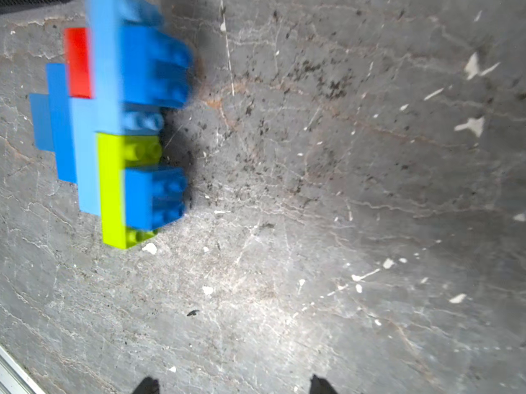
### Give the horizontal direction the small red block at <77, 52> has to move in to be centred in the image.
Right.

### Toward the blue brick at <155, 184> in the image: is the small red block at <77, 52> moved up or down?
Down.

### Would you say the blue brick at <155, 184> is wider than 1cm?
Yes.

